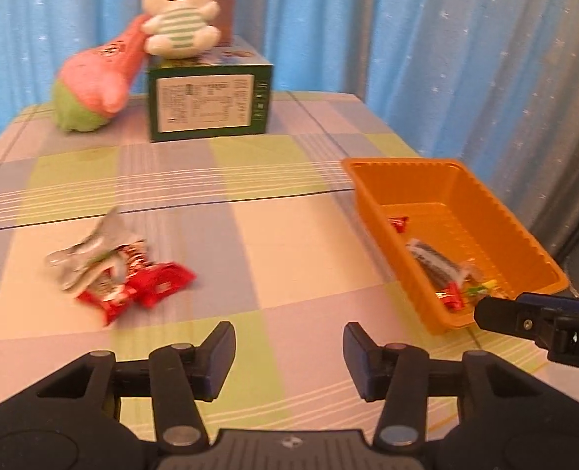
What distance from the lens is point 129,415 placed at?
260 millimetres

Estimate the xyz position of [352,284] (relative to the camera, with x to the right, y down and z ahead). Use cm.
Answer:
(7.0, 5.5, 40.8)

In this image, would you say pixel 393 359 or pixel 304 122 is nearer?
pixel 393 359

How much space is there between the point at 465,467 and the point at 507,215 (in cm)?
48.4

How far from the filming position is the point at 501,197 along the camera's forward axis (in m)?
1.145

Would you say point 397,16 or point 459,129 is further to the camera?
point 459,129

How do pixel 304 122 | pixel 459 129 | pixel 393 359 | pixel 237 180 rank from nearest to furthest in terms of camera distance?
pixel 393 359 < pixel 237 180 < pixel 304 122 < pixel 459 129

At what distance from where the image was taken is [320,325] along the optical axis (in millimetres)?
362

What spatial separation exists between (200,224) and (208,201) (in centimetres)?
4.7

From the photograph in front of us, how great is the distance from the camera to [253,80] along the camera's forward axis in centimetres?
56.5

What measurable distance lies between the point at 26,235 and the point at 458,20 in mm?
1001

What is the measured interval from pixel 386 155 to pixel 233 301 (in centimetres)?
42.0

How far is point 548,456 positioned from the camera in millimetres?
45

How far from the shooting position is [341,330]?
360mm

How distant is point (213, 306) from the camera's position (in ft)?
1.181

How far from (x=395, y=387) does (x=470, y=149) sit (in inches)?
46.22

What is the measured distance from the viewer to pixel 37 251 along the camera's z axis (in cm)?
37.0

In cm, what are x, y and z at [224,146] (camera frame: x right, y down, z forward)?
(-10.6, -14.6, 58.8)

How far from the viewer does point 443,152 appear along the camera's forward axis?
3.467ft

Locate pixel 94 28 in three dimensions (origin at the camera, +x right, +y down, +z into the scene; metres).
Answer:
(-0.496, -0.527, 0.740)

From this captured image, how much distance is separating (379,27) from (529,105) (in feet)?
1.784

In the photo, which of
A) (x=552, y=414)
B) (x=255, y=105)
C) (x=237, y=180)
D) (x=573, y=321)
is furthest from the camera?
(x=255, y=105)

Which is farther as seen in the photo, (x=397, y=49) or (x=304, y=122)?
(x=397, y=49)
